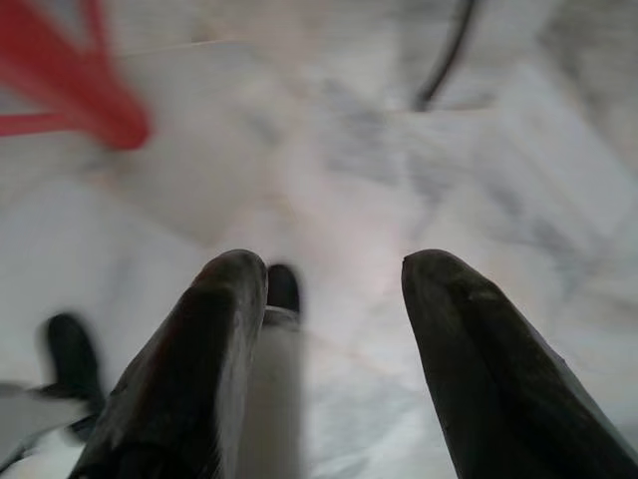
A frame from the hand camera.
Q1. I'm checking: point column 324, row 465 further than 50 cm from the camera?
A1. yes

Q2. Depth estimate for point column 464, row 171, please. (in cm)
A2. about 67.9 cm

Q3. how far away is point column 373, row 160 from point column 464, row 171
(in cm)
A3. about 15.9 cm

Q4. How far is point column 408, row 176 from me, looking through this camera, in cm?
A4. about 66.6 cm

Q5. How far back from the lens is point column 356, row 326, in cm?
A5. about 65.9 cm

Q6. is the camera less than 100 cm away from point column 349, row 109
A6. yes

